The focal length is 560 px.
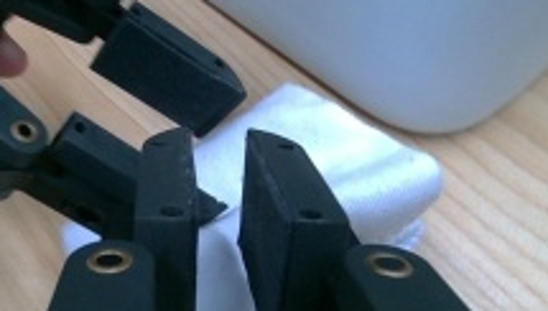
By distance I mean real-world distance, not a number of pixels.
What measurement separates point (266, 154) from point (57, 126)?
13.8cm

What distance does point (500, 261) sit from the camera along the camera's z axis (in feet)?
0.601

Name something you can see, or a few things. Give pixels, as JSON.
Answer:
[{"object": "cloth", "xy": [347, 169]}]

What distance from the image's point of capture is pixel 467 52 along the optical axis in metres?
0.176

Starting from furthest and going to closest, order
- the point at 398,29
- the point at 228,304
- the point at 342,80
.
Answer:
the point at 342,80 > the point at 398,29 > the point at 228,304

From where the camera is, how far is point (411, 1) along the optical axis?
167 mm

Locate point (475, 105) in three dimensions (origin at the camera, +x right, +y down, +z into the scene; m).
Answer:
(0.064, -0.016, 0.196)

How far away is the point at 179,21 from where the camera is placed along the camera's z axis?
23.6 cm

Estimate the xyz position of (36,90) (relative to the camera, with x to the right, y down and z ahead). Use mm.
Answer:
(-96, -27, 212)

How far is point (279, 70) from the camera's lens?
0.223 m

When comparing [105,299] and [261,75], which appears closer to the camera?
[105,299]

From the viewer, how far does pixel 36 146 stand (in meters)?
0.104

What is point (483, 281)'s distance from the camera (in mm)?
179

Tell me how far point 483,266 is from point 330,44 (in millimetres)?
86

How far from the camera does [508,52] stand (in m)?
0.181

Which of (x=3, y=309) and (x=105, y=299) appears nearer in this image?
(x=105, y=299)

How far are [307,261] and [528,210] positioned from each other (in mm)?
140

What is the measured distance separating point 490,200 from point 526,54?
47 mm
